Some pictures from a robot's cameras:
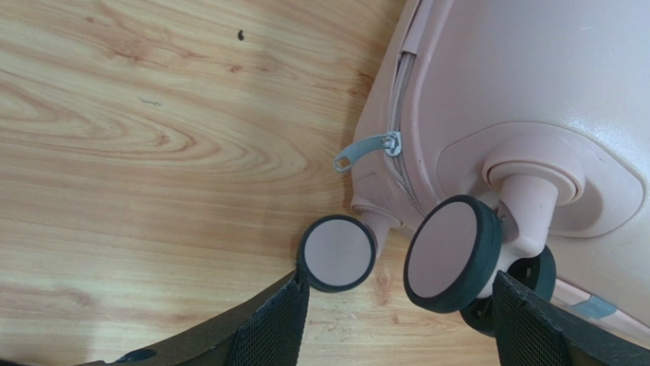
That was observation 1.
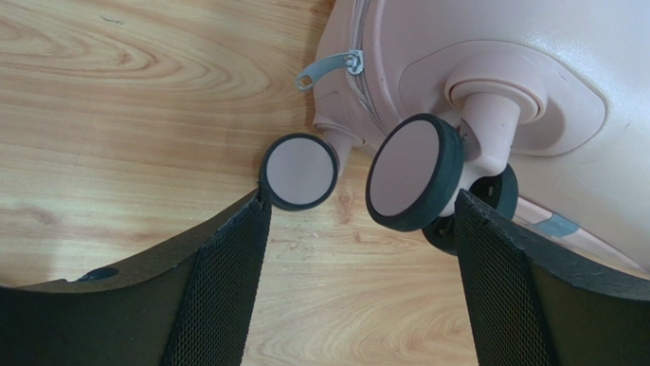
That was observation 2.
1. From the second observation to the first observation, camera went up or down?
Up
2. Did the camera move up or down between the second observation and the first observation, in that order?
Up
